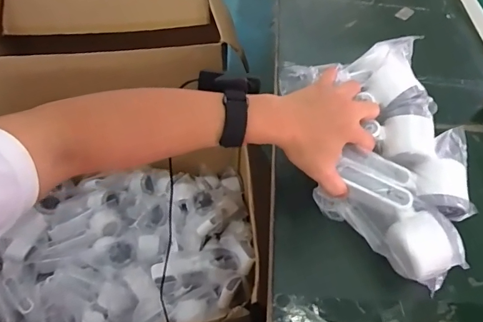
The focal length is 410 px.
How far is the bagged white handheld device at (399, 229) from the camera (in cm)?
44.2
